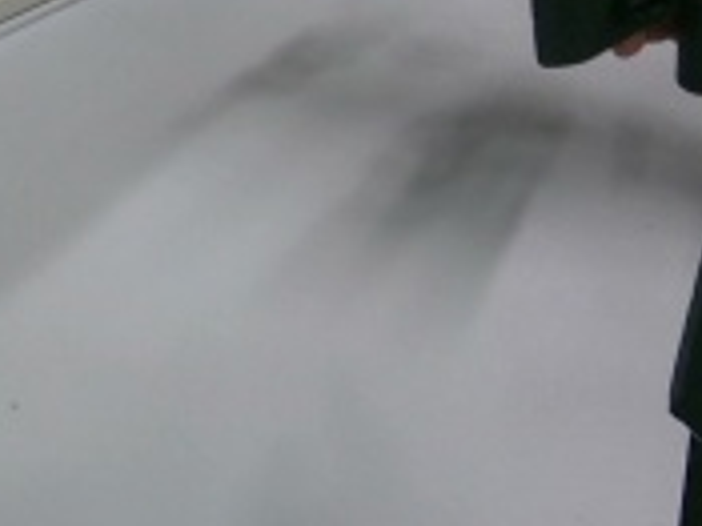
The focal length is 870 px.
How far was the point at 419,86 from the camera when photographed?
372mm

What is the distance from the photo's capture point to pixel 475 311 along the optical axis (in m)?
0.27

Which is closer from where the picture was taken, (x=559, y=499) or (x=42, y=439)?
(x=42, y=439)

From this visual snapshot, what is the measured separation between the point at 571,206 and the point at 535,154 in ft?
0.10

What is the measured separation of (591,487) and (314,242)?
0.10m

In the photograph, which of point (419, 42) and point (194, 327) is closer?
point (194, 327)

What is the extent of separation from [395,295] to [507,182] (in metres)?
0.09

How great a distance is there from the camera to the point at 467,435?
234mm

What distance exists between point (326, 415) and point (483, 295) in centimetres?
8.0

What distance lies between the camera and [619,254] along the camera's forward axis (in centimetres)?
32.4

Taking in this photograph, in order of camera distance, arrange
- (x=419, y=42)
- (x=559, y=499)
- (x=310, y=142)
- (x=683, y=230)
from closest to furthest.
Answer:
(x=559, y=499)
(x=310, y=142)
(x=683, y=230)
(x=419, y=42)

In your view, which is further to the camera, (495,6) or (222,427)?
(495,6)

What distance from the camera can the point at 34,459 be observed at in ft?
0.59

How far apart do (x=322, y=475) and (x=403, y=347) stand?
5.4cm

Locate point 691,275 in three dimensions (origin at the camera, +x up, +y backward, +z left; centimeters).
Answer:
(-0.3, -32.8, -11.4)

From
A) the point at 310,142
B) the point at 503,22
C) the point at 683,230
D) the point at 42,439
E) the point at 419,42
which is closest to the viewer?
the point at 42,439

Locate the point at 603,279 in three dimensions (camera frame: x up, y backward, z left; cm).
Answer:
(-0.5, -30.8, -8.0)

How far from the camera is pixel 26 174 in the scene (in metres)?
0.25

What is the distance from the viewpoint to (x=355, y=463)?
8.41 inches

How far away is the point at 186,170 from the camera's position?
0.910 feet

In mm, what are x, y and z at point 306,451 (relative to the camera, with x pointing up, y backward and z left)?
(-44, -211, 11)

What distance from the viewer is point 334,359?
0.24 m
